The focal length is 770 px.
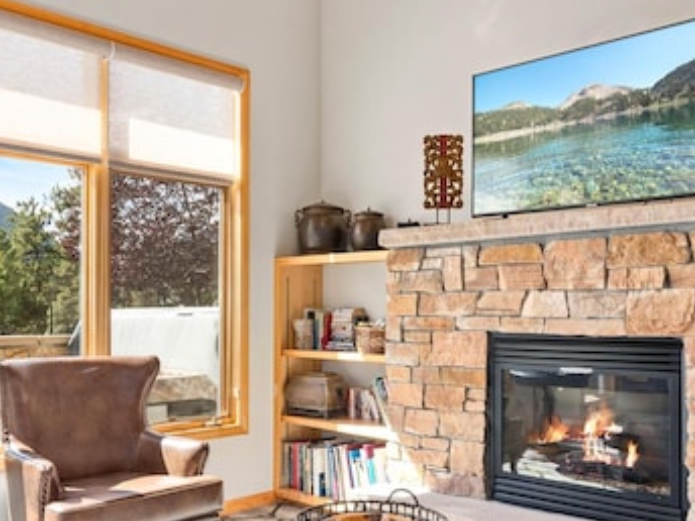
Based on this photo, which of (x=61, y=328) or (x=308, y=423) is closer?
(x=61, y=328)

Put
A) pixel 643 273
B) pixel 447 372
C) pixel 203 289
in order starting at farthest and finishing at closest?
pixel 203 289 → pixel 447 372 → pixel 643 273

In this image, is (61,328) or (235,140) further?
(235,140)

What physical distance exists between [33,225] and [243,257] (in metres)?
1.20

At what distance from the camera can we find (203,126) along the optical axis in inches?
171

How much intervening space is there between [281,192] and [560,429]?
221 centimetres

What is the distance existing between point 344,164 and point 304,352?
1193 millimetres

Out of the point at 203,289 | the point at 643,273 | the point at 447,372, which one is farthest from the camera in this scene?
the point at 203,289

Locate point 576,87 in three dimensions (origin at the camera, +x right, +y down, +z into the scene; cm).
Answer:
(100, -75, 345)

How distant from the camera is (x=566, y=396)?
11.0 ft

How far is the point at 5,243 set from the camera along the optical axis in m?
3.56

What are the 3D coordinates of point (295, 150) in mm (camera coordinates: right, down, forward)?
(-322, -675, 4808)

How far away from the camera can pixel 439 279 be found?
12.2ft

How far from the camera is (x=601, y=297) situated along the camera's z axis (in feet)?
10.4

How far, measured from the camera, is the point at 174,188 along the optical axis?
426 centimetres

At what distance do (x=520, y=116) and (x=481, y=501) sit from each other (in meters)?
1.78

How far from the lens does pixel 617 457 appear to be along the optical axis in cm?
318

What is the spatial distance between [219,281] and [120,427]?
1194mm

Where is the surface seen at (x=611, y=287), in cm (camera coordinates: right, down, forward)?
(107, 12, 315)

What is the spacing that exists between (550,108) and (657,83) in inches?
18.7

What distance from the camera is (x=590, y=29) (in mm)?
3768

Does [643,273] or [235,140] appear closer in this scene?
[643,273]

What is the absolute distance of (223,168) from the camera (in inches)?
175
